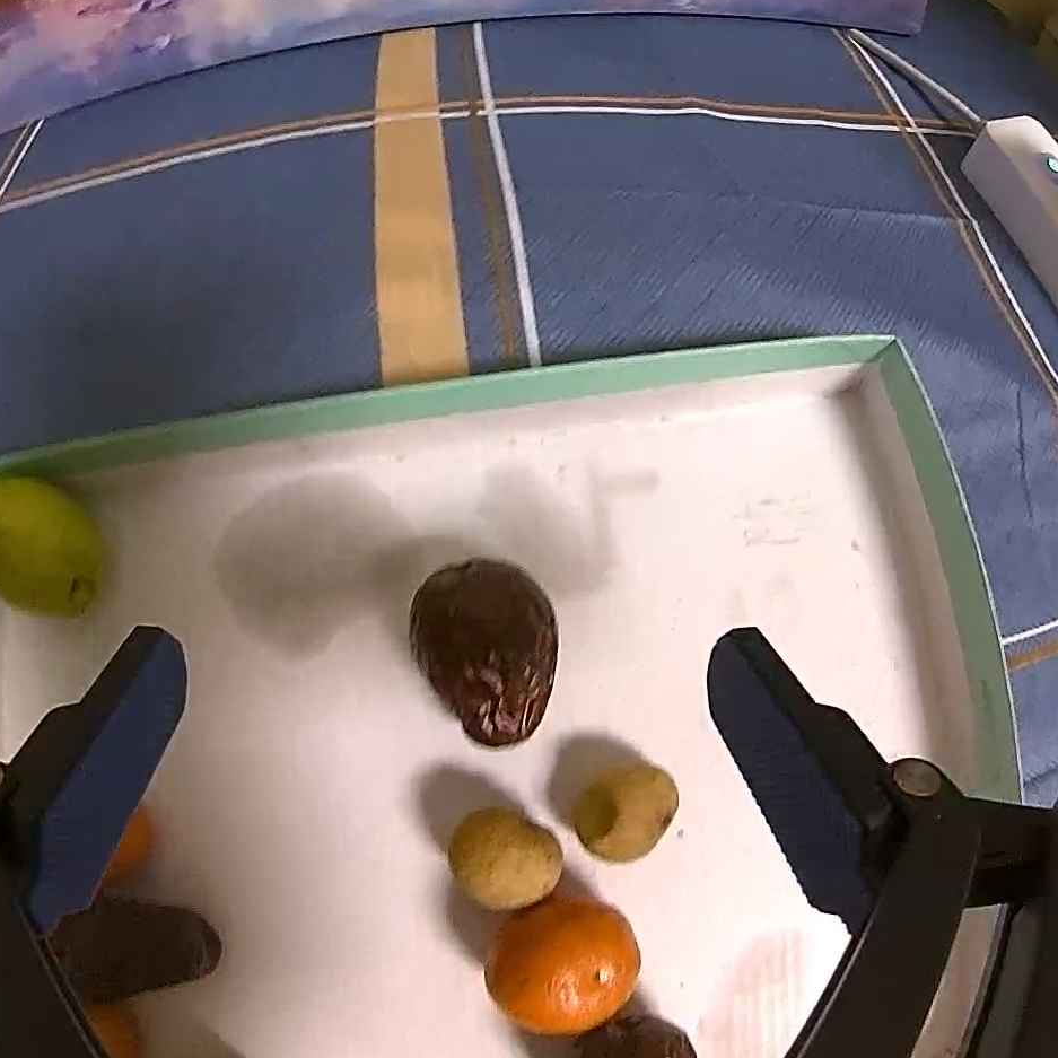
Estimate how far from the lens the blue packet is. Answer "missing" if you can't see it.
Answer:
missing
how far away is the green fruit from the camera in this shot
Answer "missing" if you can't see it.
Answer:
16.5 cm
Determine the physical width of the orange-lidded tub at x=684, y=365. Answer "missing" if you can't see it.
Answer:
missing
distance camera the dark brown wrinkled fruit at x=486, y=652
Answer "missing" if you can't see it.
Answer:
14.8 cm
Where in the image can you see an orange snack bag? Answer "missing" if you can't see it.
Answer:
missing
